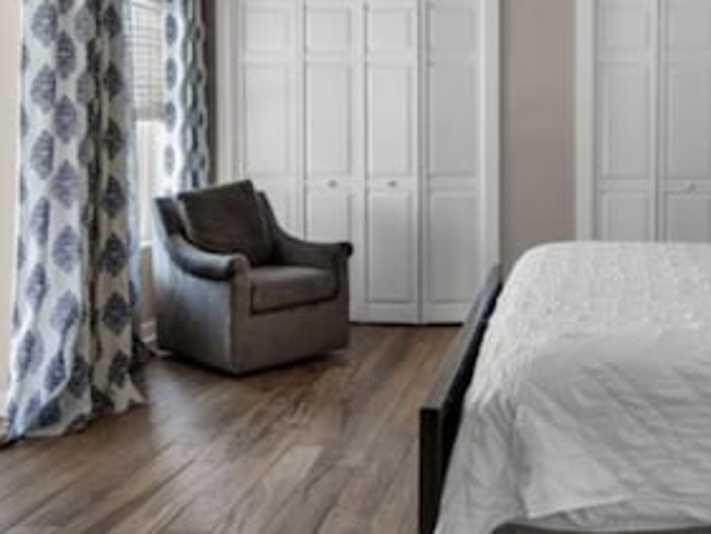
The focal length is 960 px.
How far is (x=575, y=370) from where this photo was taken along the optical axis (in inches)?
75.9

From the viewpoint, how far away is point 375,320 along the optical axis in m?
5.79

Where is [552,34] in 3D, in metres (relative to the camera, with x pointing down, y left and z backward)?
(-1.33, -1.13, -5.34)

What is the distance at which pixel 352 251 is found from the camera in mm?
5234

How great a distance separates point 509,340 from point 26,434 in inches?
97.1

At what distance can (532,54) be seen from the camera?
17.7 feet

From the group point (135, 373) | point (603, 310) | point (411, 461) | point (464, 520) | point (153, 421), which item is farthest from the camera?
point (135, 373)

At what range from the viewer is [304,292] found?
4.85 m

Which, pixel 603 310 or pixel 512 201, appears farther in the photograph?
pixel 512 201

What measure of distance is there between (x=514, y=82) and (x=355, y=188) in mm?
1119

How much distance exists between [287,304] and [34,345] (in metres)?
1.19

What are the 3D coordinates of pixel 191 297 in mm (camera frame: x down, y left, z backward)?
(131, 771, -4917)

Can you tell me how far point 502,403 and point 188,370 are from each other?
10.4ft

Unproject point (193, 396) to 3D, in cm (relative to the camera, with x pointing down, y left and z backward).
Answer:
(55, 68, -448)

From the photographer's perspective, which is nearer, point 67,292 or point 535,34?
point 67,292

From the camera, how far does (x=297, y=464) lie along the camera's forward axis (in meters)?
3.55

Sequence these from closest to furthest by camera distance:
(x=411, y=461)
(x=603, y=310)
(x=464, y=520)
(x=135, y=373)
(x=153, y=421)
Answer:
(x=464, y=520)
(x=603, y=310)
(x=411, y=461)
(x=153, y=421)
(x=135, y=373)

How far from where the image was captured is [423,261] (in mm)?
5691

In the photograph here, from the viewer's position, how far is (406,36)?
5482mm

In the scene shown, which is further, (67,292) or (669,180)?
(669,180)

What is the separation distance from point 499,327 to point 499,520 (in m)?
0.54

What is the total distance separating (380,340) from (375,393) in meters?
1.03

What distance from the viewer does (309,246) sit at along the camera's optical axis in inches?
201
